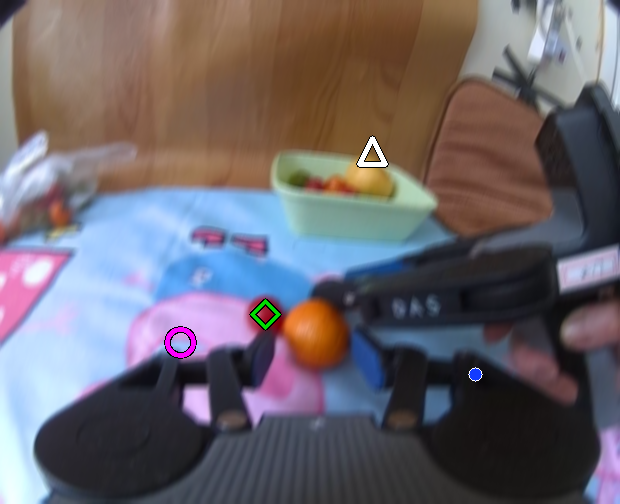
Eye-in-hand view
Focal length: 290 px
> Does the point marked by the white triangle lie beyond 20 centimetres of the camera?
Yes
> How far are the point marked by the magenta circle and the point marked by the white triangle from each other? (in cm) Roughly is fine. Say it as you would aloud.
Thirty-eight centimetres
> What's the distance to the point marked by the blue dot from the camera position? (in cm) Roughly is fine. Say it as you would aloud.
Eight centimetres
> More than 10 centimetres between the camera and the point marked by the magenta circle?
Yes
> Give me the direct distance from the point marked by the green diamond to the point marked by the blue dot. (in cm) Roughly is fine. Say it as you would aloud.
Thirteen centimetres
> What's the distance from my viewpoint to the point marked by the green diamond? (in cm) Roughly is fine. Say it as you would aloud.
Eighteen centimetres
